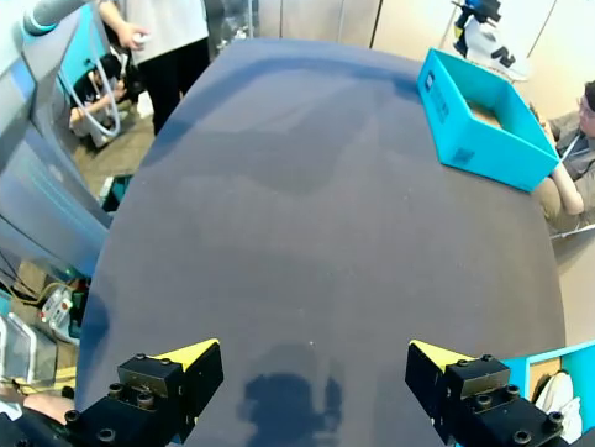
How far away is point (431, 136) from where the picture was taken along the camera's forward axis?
0.540m

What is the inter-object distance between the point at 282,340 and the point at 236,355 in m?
0.067

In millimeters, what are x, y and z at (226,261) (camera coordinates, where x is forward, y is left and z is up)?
(383, 108, -56)

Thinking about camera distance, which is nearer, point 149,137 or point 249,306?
point 249,306

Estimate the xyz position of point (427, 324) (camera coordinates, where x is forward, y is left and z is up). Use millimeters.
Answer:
(334, -195, -148)

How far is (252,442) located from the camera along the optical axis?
0.252 meters

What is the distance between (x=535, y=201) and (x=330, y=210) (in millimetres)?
565

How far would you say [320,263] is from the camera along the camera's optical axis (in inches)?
15.05

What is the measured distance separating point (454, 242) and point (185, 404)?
0.464 metres

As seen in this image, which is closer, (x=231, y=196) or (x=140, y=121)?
(x=231, y=196)

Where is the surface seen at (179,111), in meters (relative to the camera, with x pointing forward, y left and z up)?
(0.573, 0.301, 0.290)

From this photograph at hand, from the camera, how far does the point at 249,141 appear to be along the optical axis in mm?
508

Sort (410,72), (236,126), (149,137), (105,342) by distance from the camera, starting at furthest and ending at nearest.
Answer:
(149,137), (410,72), (236,126), (105,342)

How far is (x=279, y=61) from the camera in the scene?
0.700m

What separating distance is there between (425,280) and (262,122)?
1.474ft

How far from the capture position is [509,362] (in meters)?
0.285

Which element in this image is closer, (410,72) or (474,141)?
(474,141)

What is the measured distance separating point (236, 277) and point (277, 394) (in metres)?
0.178

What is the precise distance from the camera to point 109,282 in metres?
0.358

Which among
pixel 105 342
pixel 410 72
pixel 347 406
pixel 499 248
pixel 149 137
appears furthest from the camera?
pixel 149 137

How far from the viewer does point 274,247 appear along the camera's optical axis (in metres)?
0.394

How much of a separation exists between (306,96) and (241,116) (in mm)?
169

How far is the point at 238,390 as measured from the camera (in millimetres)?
290
